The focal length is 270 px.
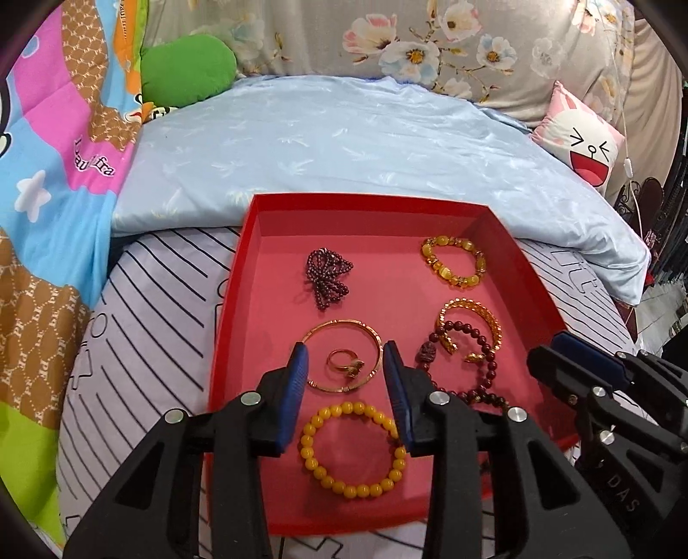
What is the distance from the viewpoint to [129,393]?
13.4 centimetres

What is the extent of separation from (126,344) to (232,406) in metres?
0.169

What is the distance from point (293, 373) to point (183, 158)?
0.340 m

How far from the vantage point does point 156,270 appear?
8.34 inches

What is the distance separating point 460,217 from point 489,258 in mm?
53

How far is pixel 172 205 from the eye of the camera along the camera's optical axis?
221 millimetres

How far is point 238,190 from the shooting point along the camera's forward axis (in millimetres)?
237

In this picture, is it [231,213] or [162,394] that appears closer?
[162,394]

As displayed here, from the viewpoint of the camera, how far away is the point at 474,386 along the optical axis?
0.552 ft

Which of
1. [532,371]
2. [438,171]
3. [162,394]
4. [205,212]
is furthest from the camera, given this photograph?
[438,171]

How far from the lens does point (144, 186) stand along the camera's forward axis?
23.8 cm

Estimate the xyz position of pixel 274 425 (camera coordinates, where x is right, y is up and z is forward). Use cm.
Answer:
(-2.1, -4.4, 6.9)

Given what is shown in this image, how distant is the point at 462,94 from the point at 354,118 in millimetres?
707

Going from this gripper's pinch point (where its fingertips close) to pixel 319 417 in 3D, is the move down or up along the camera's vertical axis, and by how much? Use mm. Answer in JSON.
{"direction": "down", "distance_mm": 49}

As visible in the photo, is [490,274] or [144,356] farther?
[490,274]

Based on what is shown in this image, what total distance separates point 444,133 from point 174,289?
0.539 meters

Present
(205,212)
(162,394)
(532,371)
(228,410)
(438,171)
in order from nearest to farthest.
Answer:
(228,410) → (532,371) → (162,394) → (205,212) → (438,171)

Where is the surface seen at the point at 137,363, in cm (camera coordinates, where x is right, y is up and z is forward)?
(-16.0, -6.5, 15.1)

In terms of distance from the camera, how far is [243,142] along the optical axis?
326 millimetres

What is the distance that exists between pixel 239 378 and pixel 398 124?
1.646ft

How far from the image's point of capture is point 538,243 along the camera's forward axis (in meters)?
0.299

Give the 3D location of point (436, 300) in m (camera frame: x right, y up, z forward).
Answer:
(0.080, -0.018, 0.220)

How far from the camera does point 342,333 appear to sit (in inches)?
7.55

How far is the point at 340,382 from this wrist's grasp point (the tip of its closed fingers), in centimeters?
5.0

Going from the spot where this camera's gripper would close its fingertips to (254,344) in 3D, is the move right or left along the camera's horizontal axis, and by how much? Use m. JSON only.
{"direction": "left", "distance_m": 0.064}

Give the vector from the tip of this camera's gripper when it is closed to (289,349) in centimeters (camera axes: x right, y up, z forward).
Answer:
(-3.8, -1.5, 4.9)

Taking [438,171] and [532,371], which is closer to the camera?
[532,371]
